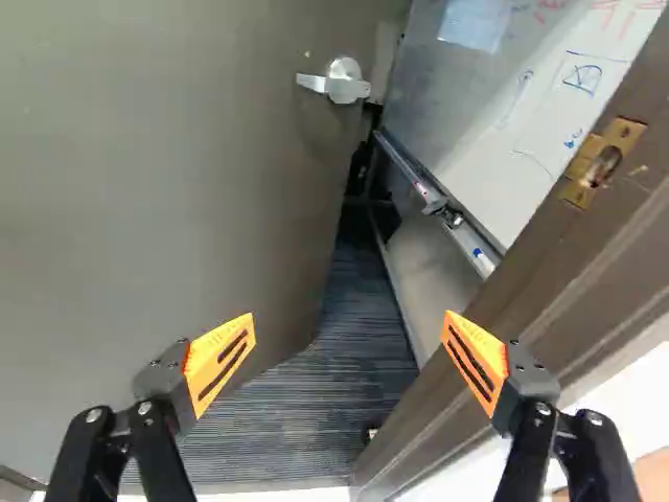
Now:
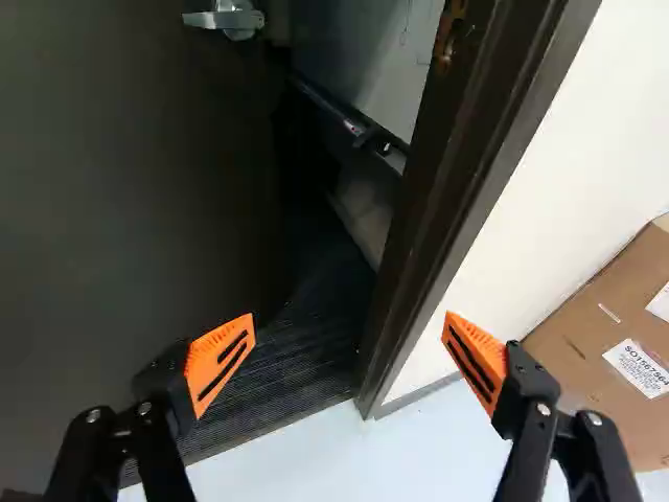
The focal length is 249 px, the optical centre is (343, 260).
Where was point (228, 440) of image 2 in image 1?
[207, 483]
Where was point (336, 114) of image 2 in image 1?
[410, 174]
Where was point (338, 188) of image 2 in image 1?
[392, 240]
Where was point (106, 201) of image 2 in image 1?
[177, 221]
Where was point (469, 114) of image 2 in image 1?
[611, 264]
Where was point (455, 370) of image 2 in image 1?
[481, 499]
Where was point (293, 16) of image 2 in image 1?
[391, 81]
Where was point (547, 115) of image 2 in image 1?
out of view
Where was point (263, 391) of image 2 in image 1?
[259, 439]
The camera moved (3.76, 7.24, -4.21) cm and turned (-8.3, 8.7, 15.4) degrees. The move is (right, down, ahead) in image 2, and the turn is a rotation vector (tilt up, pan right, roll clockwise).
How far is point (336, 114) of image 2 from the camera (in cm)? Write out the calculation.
Match in image 1: (410, 174)
Lens distortion: small
Without the rotation = (410, 174) rotated by (8.3, -8.7, -15.4) degrees = (343, 123)
Shift in y = 123 - 114 = 9 px, too small to triangulate
Depth ~ 117.7 cm
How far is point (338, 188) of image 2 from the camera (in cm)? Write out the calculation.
Match in image 1: (392, 240)
Lens distortion: small
Without the rotation = (392, 240) rotated by (8.3, -8.7, -15.4) degrees = (343, 197)
Shift in y = 197 - 188 = 9 px, too small to triangulate
Depth ~ 182.2 cm
